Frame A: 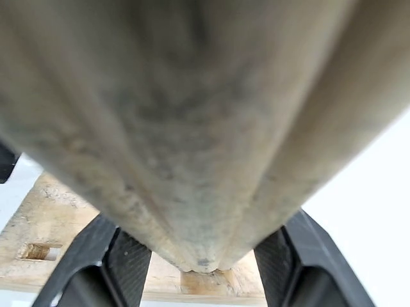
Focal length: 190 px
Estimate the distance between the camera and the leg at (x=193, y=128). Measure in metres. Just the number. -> 0.039
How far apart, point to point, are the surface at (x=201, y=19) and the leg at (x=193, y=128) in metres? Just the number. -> 0.018
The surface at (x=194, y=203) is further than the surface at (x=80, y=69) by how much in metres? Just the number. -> 0.020
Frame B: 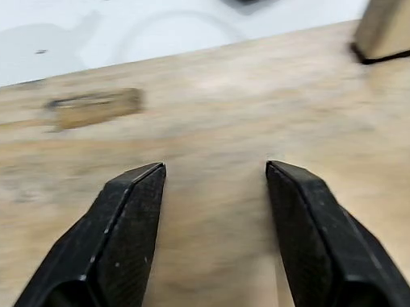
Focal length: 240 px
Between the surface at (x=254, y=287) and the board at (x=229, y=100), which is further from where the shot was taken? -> board at (x=229, y=100)
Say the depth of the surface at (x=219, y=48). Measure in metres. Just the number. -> 0.141
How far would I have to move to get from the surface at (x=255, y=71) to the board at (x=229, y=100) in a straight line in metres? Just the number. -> 0.023
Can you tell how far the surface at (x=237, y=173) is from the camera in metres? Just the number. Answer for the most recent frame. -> 0.103
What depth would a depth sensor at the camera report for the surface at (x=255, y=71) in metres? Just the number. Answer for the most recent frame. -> 0.128
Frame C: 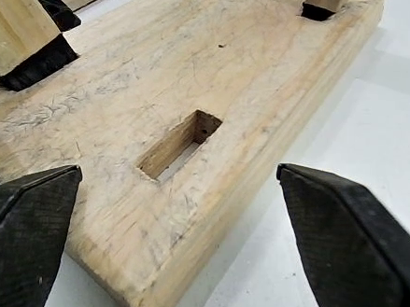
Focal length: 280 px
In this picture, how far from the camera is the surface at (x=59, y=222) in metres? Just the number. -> 0.086
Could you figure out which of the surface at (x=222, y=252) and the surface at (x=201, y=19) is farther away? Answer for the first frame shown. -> surface at (x=222, y=252)
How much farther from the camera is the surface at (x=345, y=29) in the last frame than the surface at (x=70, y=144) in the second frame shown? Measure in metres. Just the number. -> 0.052
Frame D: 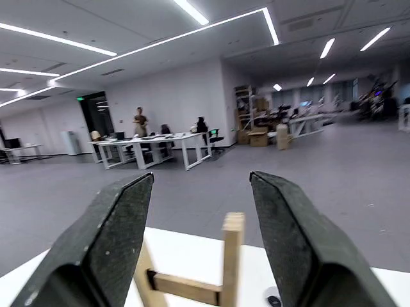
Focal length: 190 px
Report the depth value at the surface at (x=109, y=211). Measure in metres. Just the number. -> 0.063
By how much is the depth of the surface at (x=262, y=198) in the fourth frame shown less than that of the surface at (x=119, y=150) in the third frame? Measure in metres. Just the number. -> 0.024
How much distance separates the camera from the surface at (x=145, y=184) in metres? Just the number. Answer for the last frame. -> 0.092
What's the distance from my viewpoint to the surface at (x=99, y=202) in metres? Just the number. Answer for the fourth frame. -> 0.067
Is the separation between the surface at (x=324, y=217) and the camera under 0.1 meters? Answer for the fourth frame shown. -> Yep.
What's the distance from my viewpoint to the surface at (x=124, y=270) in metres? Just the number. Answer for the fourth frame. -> 0.069
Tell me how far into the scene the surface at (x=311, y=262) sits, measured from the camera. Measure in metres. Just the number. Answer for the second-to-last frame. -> 0.080
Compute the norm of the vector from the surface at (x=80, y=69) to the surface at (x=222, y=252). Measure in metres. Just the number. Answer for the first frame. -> 0.071
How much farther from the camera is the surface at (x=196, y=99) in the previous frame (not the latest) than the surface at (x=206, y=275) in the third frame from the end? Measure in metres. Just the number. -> 0.041
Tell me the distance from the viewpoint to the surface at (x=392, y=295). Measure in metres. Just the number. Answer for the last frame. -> 0.337
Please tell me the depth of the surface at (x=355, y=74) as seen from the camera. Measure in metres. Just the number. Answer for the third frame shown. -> 0.178
